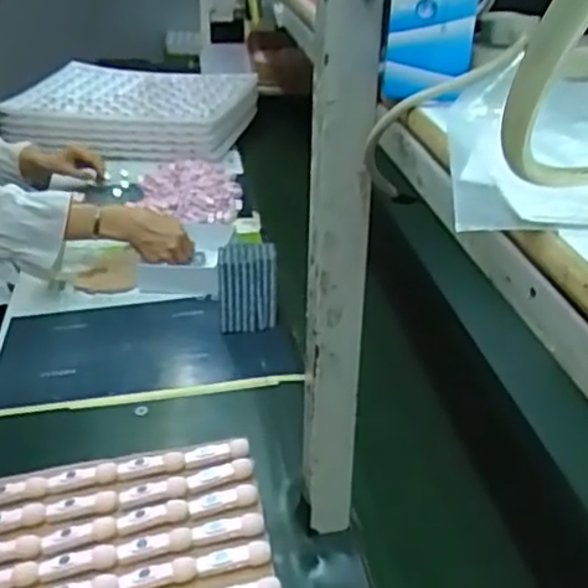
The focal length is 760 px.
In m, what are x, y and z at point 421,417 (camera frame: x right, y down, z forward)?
(0.157, 0.152, 0.937)

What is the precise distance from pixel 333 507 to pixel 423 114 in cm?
41.5

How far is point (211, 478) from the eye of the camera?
0.758m

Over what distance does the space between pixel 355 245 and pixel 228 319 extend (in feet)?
1.699

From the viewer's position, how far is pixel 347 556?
724 mm

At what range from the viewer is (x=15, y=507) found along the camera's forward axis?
741 millimetres

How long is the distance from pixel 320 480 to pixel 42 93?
1.492m

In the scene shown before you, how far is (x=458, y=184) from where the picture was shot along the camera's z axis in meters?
0.361

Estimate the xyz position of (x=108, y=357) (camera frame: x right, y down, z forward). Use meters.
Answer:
(-0.260, 0.089, 1.079)

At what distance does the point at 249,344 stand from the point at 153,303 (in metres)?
0.195

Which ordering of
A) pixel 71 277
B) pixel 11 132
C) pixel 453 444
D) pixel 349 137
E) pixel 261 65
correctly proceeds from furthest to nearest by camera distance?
1. pixel 261 65
2. pixel 11 132
3. pixel 71 277
4. pixel 453 444
5. pixel 349 137

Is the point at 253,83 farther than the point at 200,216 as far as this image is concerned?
Yes

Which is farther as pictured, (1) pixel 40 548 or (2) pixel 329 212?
(1) pixel 40 548

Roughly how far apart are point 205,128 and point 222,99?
0.139 m

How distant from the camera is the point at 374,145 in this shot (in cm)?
51.6

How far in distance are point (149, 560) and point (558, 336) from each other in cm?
48.3

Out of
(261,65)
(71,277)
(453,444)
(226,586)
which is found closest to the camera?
(226,586)

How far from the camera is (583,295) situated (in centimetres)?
28.7

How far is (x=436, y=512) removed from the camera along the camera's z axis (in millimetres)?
800

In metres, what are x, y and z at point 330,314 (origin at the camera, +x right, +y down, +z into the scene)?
(0.030, 0.017, 0.630)

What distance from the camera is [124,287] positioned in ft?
3.976

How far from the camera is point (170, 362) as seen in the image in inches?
41.04

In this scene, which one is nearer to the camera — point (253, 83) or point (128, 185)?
point (128, 185)
